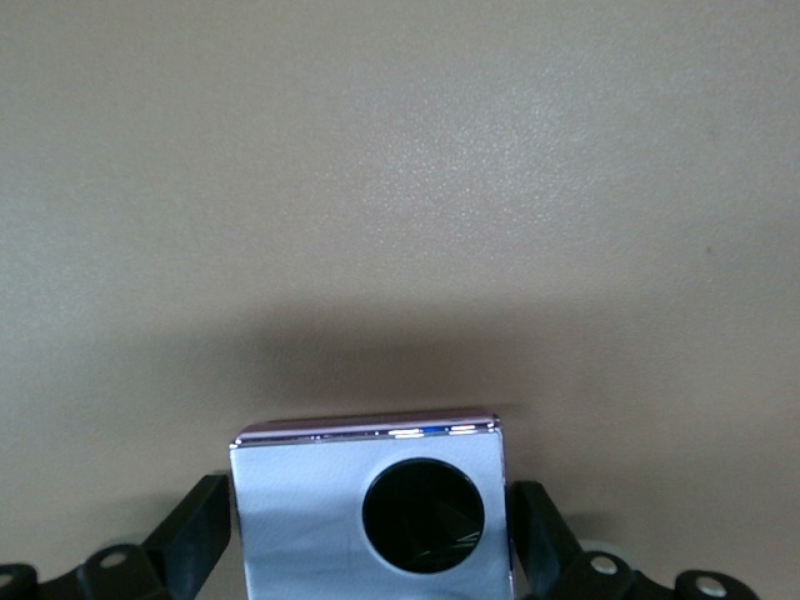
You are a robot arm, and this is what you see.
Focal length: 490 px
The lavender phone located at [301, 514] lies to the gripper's left.
